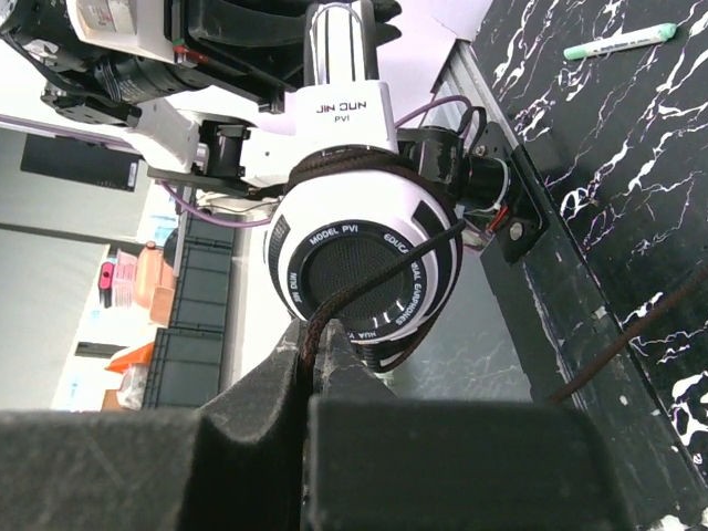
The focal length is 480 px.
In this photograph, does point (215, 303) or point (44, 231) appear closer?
point (215, 303)

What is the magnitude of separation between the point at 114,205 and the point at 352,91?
3300mm

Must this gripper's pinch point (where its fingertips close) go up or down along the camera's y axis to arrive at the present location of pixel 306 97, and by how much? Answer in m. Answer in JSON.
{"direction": "up", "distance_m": 0.098}

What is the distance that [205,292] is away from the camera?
2.593 m

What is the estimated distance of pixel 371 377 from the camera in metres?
0.094

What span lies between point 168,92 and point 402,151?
0.270 metres

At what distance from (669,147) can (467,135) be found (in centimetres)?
32.2

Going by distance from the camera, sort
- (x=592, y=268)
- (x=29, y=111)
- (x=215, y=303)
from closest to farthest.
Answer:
1. (x=592, y=268)
2. (x=29, y=111)
3. (x=215, y=303)

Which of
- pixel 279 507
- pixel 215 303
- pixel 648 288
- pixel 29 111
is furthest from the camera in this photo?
pixel 215 303

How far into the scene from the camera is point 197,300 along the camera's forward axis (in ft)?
8.365

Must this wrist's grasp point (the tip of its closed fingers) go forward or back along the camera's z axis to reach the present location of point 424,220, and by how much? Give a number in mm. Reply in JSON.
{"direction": "forward", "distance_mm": 75}

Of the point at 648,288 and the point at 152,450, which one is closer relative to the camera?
the point at 152,450

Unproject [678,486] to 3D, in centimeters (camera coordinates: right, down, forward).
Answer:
(22.6, 15.4, 33.4)

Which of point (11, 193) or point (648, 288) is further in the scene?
point (11, 193)

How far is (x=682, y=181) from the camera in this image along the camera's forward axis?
365mm

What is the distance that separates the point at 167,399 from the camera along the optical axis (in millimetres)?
2183

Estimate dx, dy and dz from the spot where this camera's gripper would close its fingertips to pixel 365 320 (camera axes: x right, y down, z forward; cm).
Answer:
(1.8, 0.9, 9.8)

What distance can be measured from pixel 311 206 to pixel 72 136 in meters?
0.730

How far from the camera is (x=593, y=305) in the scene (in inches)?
17.00

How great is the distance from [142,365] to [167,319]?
266mm

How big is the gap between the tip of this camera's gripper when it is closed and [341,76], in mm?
131

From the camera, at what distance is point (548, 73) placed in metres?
0.541

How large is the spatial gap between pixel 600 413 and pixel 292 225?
328 mm

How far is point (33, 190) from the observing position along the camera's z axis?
2.988m

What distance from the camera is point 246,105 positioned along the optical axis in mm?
545

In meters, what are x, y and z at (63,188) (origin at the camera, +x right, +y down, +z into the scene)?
(-1.895, -0.502, 3.062)

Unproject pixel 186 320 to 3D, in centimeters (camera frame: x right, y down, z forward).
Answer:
(-86.9, 28.4, 245.7)
